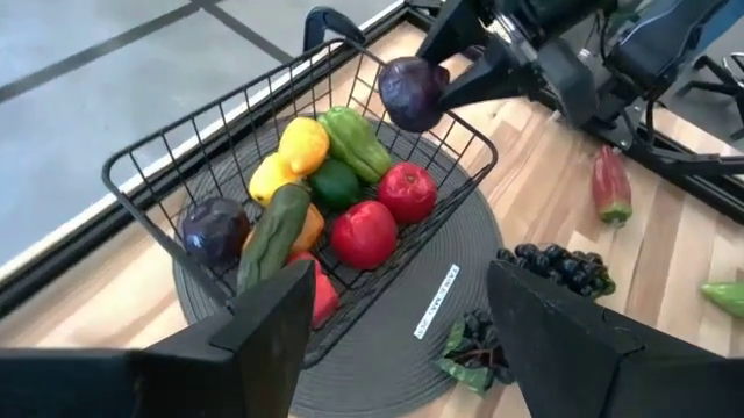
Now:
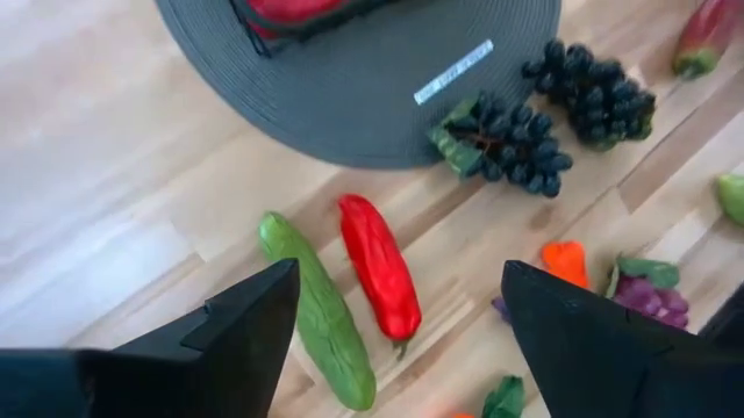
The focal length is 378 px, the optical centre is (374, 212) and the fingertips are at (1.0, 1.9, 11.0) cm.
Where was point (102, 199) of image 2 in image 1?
out of view
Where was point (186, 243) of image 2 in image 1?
out of view
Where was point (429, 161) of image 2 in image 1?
[448, 385]
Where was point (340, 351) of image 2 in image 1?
out of view
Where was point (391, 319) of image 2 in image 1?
out of view
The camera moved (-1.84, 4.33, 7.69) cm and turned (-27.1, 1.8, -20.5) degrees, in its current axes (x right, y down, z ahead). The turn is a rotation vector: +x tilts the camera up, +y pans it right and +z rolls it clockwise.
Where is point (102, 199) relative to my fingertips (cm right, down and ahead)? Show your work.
Same point in image 1: out of view, so can't triangulate
Depth ~ 25.5 cm
Right of the camera ~ -18.6 cm
Down from the camera ~ -0.9 cm
From the fingertips = (right, down, depth) - fingertips = (-18.6, -0.9, 25.5) - (1.0, 1.9, 11.0) = (-19.6, -2.8, 14.5) cm
Between the fingers? no
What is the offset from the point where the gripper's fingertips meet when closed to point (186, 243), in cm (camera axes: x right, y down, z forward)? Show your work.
Same point in image 1: out of view, so can't triangulate
Depth ~ 27.2 cm
Right of the camera = (x - centre x) * depth / focal length = (186 - 374) * 27.2 / 378 = -13.5 cm
Down from the camera = (y - centre y) * depth / focal length = (243 - 212) * 27.2 / 378 = 2.2 cm
From the fingertips = (right, down, depth) - fingertips = (-13.5, 2.2, 27.2) - (1.0, 1.9, 11.0) = (-14.5, 0.3, 16.2) cm
Between the fingers? no
